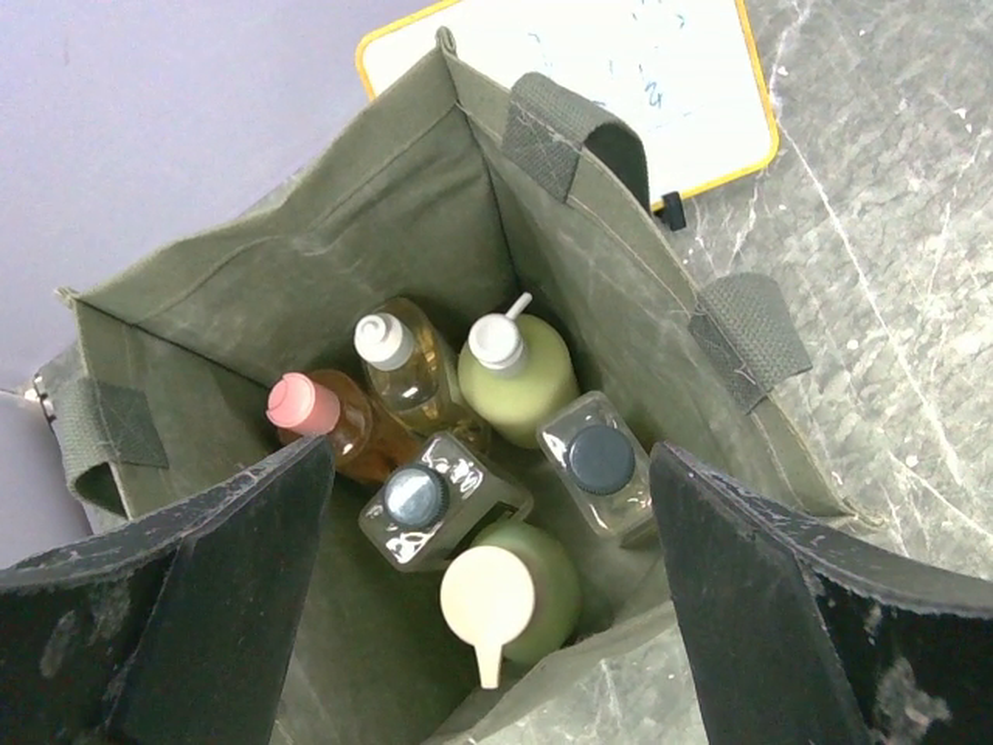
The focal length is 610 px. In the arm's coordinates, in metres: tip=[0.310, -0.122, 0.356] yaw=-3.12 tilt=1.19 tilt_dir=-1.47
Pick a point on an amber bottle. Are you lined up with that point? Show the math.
Amber bottle: at (391, 351)
Going straight down, the gripper lands at: (592, 536)
Gap right in the picture ≈ -0.100 m
Gap up in the picture ≈ 0.095 m
Picture right, in the arm's axes = (cos(yaw), sin(yaw)) = (cos(-3.12), sin(-3.12)) = (-1.000, -0.022)
Picture up, in the arm's axes = (-sin(yaw), cos(yaw)) = (0.022, -1.000)
Move = gap right · picture right + gap up · picture up = -0.100 · (-1.000, -0.022) + 0.095 · (0.022, -1.000) = (0.102, -0.093) m
Target = tip + move = (0.310, -0.122) + (0.102, -0.093) = (0.412, -0.215) m
Distance to move = √(0.102² + (-0.093)²) = 0.138 m
Lined up (within 0.02 m)? 0.138 ≥ 0.02, so no
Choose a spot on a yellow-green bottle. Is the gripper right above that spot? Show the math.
Yellow-green bottle: at (508, 362)
Going straight down, the gripper lands at: (592, 536)
Gap right in the picture ≈ -0.035 m
Gap up in the picture ≈ 0.092 m
Picture right, in the arm's axes = (cos(yaw), sin(yaw)) = (cos(-3.12), sin(-3.12)) = (-1.000, -0.022)
Picture up, in the arm's axes = (-sin(yaw), cos(yaw)) = (0.022, -1.000)
Move = gap right · picture right + gap up · picture up = -0.035 · (-1.000, -0.022) + 0.092 · (0.022, -1.000) = (0.037, -0.091) m
Target = tip + move = (0.310, -0.122) + (0.037, -0.091) = (0.347, -0.213) m
Distance to move = √(0.037² + (-0.091)²) = 0.098 m
Lined up (within 0.02 m)? 0.098 ≥ 0.02, so no
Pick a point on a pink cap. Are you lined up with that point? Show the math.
Pink cap: at (303, 407)
Going straight down, the gripper lands at: (592, 536)
Gap right in the picture ≈ -0.141 m
Gap up in the picture ≈ 0.058 m
Picture right, in the arm's axes = (cos(yaw), sin(yaw)) = (cos(-3.12), sin(-3.12)) = (-1.000, -0.022)
Picture up, in the arm's axes = (-sin(yaw), cos(yaw)) = (0.022, -1.000)
Move = gap right · picture right + gap up · picture up = -0.141 · (-1.000, -0.022) + 0.058 · (0.022, -1.000) = (0.142, -0.055) m
Target = tip + move = (0.310, -0.122) + (0.142, -0.055) = (0.452, -0.177) m
Distance to move = √(0.142² + (-0.055)²) = 0.152 m
Lined up (within 0.02 m)? 0.152 ≥ 0.02, so no
